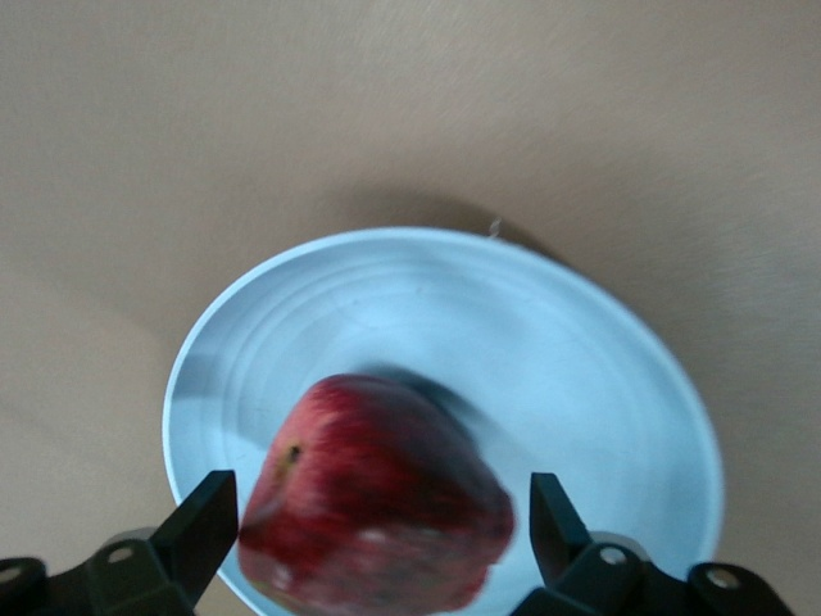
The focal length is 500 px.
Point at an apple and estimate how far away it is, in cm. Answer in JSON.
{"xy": [377, 513], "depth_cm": 13.4}
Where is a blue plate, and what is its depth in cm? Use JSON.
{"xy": [562, 385], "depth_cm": 17.5}
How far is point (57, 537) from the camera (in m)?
0.267
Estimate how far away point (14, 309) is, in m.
0.218
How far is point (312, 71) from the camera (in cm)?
16.1
